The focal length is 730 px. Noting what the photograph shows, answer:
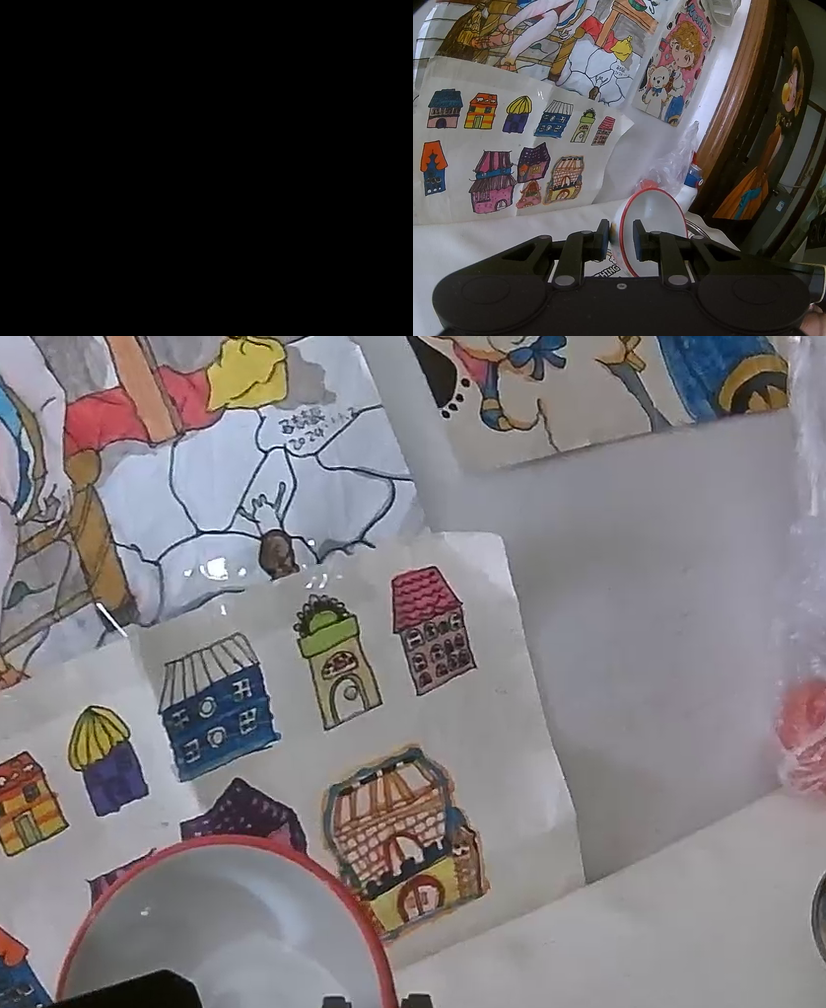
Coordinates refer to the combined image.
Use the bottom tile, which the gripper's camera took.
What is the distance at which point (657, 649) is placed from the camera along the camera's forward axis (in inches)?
16.56

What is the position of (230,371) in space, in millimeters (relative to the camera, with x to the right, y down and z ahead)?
(-89, -158, 346)

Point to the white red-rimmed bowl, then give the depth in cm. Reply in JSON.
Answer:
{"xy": [224, 932], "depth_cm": 16.1}

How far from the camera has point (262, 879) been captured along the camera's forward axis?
0.516 feet

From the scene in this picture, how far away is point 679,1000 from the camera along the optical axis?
30.0 cm

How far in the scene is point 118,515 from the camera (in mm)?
343

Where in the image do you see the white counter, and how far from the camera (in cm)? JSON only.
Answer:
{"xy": [707, 942], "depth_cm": 33.2}

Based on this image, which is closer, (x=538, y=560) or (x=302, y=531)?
(x=302, y=531)

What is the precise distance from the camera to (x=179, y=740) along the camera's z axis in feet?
1.17

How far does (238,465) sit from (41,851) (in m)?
0.23

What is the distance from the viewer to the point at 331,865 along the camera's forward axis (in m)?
0.39

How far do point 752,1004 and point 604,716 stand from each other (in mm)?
188

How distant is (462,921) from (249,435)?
29.3 centimetres

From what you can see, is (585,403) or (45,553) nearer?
(45,553)

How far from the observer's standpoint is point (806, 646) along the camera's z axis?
389 mm

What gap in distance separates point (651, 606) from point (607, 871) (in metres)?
0.16

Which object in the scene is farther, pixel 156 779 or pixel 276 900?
pixel 156 779

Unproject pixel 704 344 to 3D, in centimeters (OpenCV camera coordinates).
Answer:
(18.2, -21.6, 40.6)

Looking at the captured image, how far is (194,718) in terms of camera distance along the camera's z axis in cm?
36.0
